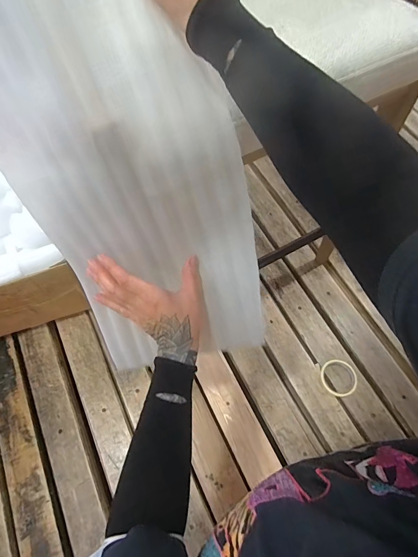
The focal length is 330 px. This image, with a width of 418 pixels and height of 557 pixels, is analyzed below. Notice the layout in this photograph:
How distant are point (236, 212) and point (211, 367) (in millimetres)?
551

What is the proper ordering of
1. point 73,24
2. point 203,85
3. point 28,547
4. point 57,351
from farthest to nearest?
1. point 57,351
2. point 28,547
3. point 203,85
4. point 73,24

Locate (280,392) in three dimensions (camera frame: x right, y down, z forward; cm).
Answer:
(18.6, 29.7, 86.5)

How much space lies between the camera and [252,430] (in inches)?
32.61

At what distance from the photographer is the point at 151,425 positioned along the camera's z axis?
41.3 cm

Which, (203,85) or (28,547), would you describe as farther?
(28,547)

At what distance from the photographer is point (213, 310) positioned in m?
0.481

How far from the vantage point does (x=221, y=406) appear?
2.785 ft

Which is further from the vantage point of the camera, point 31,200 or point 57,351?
point 57,351

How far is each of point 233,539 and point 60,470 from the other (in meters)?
0.685

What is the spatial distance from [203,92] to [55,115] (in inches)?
5.69

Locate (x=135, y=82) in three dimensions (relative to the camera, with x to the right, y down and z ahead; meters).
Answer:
(-0.069, -0.185, 0.314)

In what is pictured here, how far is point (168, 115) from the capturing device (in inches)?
13.17

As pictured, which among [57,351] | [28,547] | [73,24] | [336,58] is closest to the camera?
[73,24]

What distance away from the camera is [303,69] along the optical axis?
278 millimetres

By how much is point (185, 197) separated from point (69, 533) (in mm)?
791

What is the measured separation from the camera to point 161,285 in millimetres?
481

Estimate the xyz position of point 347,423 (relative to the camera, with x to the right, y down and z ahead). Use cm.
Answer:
(34.2, 35.9, 82.7)

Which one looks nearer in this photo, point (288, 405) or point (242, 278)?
point (242, 278)

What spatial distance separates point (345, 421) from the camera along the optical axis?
828 mm

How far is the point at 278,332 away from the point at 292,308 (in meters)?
0.082

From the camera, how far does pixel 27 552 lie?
2.377 ft

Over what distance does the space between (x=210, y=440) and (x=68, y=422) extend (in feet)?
1.171
